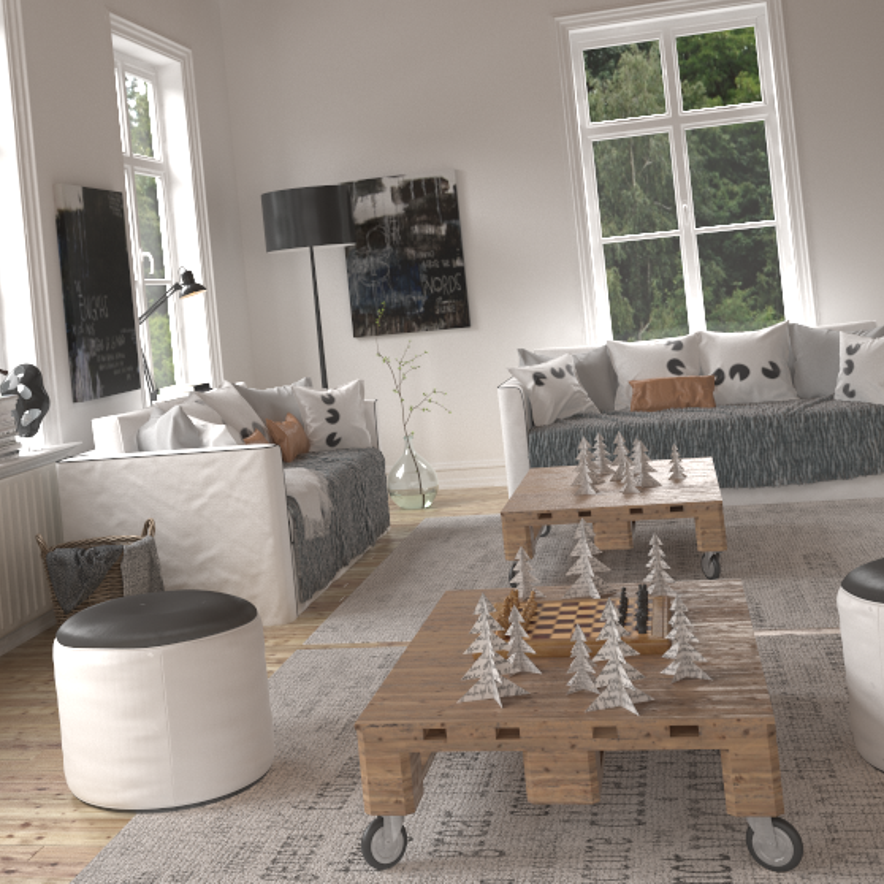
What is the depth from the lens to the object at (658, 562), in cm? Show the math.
Edges: (653, 535), (674, 597)
True span across the view ~ 16.7 cm
Span in the image = sqrt((674 - 653)**2 + (597 - 535)**2) = 65 px
Focal length ~ 1400 px
Depth = focal length * true span / span in the image = 1400 * 16.7 / 65 = 359.7 cm
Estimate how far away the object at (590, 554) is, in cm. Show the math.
Edges: (586, 519), (569, 596)
True span across the view ~ 20.5 cm
Span in the image = sqrt((586 - 569)**2 + (596 - 519)**2) = 79 px
Depth = focal length * true span / span in the image = 1400 * 20.5 / 79 = 363.3 cm
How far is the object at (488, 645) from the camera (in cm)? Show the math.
Edges: (481, 597), (522, 695)
True span across the view ~ 21.4 cm
Span in the image = sqrt((522 - 481)**2 + (695 - 597)**2) = 106 px
Depth = focal length * true span / span in the image = 1400 * 21.4 / 106 = 282.6 cm
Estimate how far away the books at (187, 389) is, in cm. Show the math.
Edges: (158, 393), (211, 386)
True span across the view ~ 27.6 cm
Span in the image = sqrt((211 - 158)**2 + (393 - 386)**2) = 53 px
Depth = focal length * true span / span in the image = 1400 * 27.6 / 53 = 729.1 cm
